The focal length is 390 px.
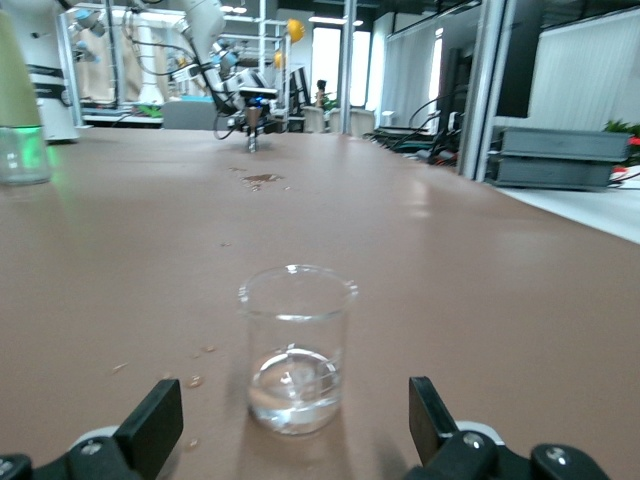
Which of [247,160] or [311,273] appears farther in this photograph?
[247,160]

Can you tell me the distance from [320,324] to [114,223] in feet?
0.996

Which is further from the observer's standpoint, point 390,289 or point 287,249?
point 287,249

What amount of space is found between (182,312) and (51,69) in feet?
3.481

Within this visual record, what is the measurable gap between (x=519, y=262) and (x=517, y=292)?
0.074 meters

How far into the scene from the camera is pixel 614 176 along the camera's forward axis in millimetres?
863

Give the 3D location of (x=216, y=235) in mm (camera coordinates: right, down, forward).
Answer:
(-113, -7, 415)

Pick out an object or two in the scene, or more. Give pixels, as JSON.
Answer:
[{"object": "beaker", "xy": [297, 348]}]

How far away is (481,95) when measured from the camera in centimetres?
69.2

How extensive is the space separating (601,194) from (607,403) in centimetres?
76.3

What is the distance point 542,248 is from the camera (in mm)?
423

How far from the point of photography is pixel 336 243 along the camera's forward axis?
0.408 meters

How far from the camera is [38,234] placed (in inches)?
15.42

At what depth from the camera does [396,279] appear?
12.99 inches

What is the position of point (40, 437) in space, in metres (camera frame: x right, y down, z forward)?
(-0.119, 0.083, 0.162)

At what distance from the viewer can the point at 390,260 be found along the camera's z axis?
369 millimetres

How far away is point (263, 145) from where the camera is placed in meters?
1.252

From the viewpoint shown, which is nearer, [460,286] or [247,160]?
[460,286]
